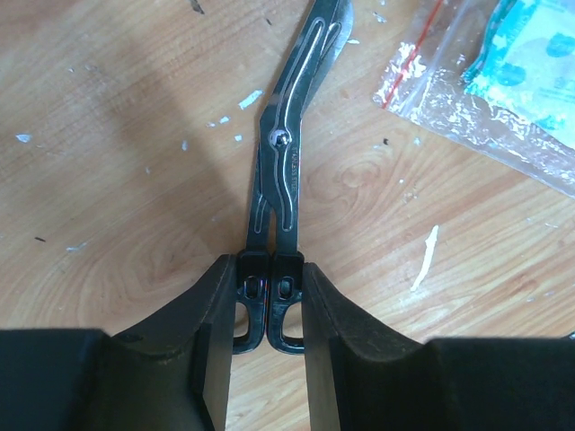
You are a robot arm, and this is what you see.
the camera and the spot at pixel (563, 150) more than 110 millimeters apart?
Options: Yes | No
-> Yes
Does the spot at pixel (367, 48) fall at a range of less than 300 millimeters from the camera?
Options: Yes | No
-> Yes
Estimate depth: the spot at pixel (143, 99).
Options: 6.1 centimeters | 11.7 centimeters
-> 11.7 centimeters
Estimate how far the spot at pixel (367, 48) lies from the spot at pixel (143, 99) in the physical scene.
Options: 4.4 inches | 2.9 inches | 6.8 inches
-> 2.9 inches
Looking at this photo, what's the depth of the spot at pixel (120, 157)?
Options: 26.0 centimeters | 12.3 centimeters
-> 12.3 centimeters
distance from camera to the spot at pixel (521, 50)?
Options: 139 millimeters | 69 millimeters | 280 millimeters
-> 139 millimeters
